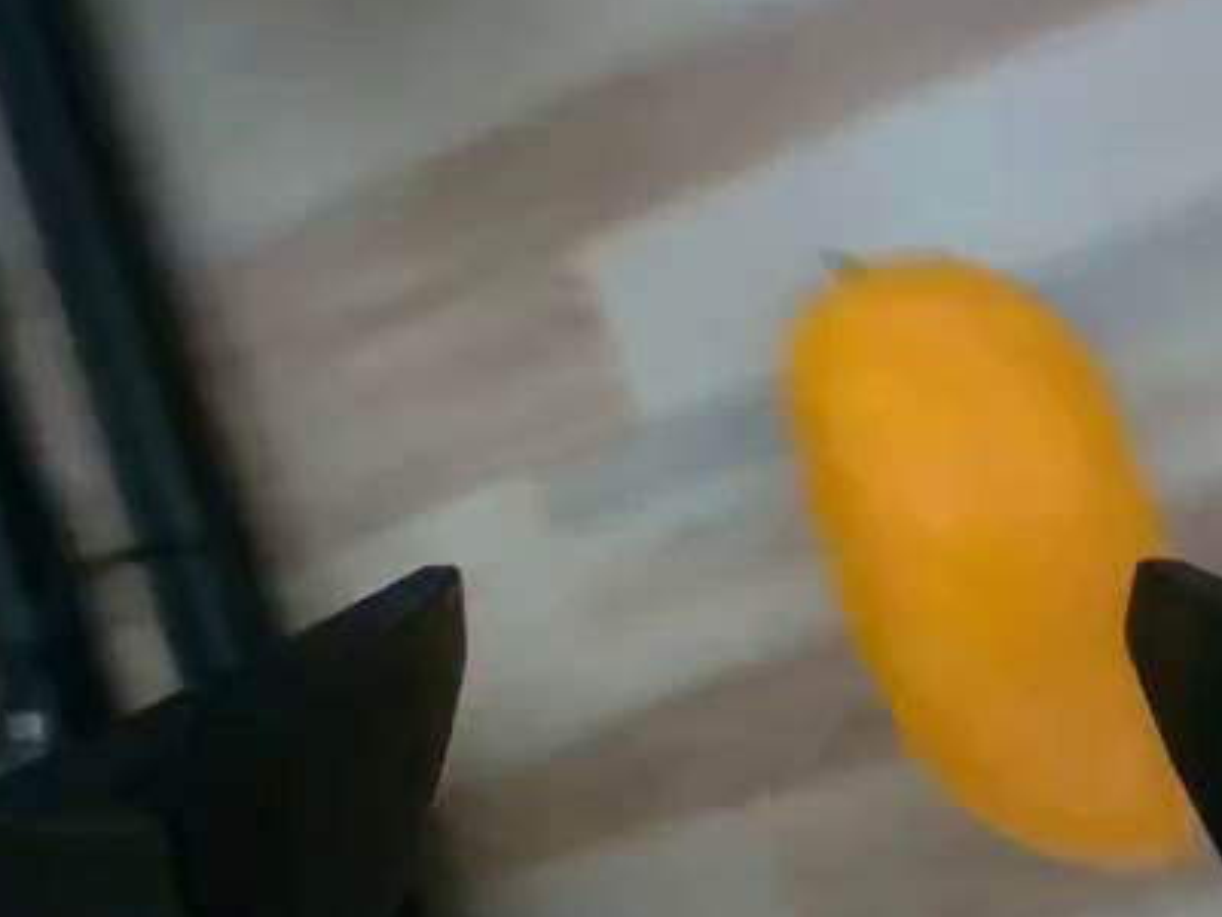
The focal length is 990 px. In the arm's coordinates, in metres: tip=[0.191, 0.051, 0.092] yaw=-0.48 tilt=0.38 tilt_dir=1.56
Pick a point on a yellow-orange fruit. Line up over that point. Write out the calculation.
Yellow-orange fruit: at (988, 551)
Where the gripper would land: (847, 519)
Offset right in the picture ≈ 0.027 m
Offset up in the picture ≈ -0.002 m
Picture right, in the arm's axes = (cos(yaw), sin(yaw)) = (cos(-0.48), sin(-0.48)) = (0.887, -0.462)
Picture up, in the arm's axes = (-sin(yaw), cos(yaw)) = (0.462, 0.887)
Move = offset right × picture right + offset up × picture up = 0.027 × (0.887, -0.462) + (-0.002) × (0.462, 0.887) = (0.023, -0.014) m
New position = tip + move = (0.191, 0.051) + (0.023, -0.014) = (0.214, 0.037) m
Length of the move = √(0.023² + (-0.014)²) = 0.027 m
Lined up to begin with (within 0.02 m)? 0.027 ≥ 0.02, so no
